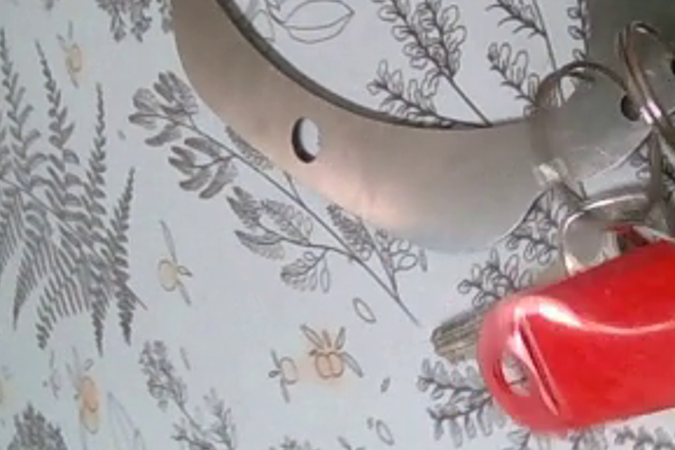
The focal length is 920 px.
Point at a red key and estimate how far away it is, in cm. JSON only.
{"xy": [627, 332], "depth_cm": 12.0}
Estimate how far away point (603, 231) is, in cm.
13.3
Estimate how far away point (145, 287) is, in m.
0.240
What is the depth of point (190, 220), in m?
0.221
